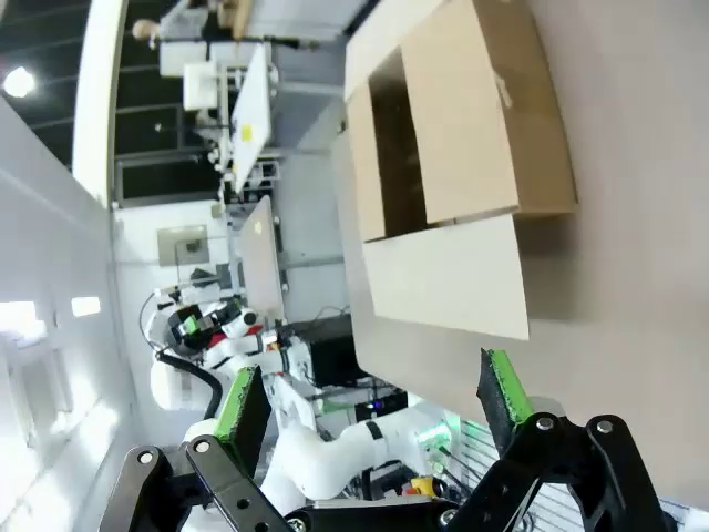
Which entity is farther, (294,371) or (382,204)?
(294,371)

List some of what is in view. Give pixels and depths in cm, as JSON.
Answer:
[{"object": "box", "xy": [466, 132], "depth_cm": 38.5}]

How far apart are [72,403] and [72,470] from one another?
2.228 ft

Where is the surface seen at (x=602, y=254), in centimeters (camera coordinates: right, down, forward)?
(25.9, -2.2, 36.7)

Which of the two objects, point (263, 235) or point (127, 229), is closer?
point (263, 235)

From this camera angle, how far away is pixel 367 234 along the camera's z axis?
63.5 cm

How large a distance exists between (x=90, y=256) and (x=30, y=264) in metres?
1.978

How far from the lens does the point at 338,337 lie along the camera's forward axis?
197.2 cm

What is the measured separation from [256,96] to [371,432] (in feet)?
6.046

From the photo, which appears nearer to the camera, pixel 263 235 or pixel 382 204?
pixel 382 204

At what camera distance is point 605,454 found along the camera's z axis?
8.0cm

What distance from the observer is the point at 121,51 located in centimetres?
493.5

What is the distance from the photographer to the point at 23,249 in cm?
239.2

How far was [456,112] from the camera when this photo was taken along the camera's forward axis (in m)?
0.390

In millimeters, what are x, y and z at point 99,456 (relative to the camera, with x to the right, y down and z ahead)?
(-2532, 1783, 3120)

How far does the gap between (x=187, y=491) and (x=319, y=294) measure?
144.09 inches

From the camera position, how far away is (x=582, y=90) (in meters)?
0.353

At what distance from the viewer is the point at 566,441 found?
3.63 inches
